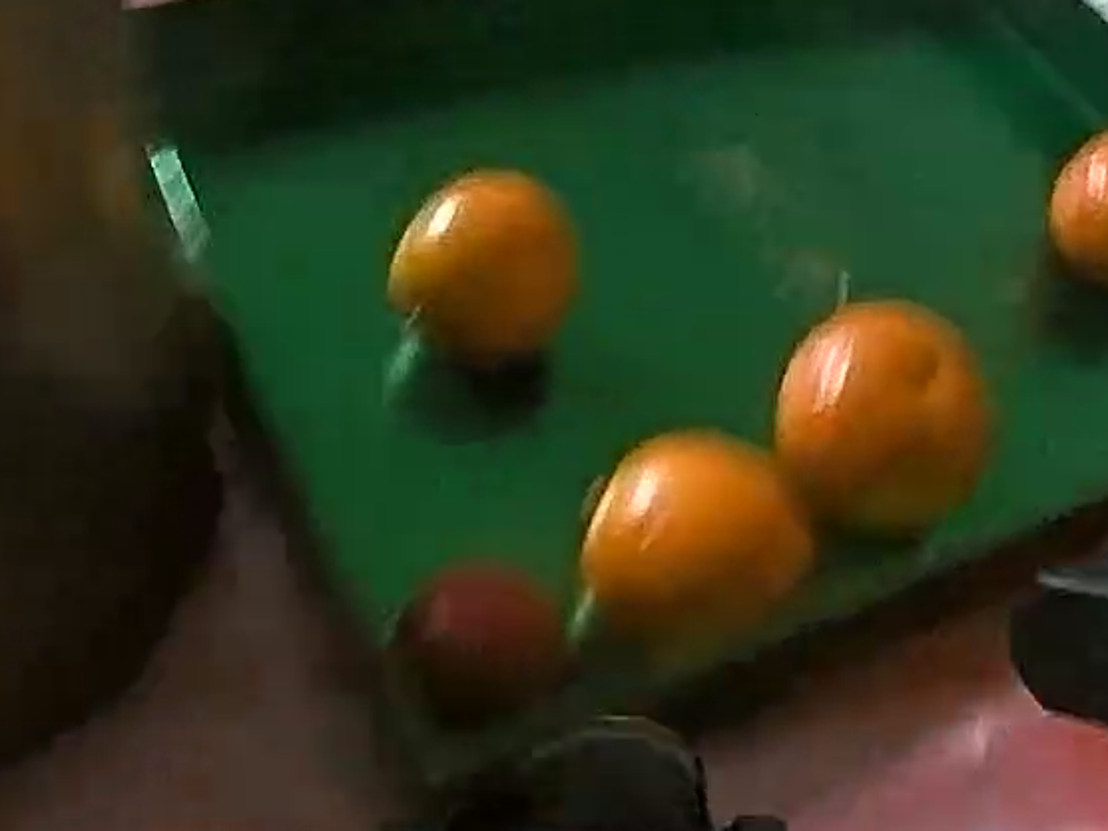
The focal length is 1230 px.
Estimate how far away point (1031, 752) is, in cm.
22.0
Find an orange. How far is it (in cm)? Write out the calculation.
Location: (879, 413)
Edge pixels: (883, 301), (883, 535)
Apparent span = 535 - 301 = 234 px
True span ≈ 4.8 cm
Depth = focal length * true span / apparent span = 1230 * 4.8 / 234 = 25.2 cm
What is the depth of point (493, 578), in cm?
20.9
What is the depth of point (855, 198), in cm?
32.3
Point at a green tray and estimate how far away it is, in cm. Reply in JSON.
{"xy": [768, 116], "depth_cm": 33.8}
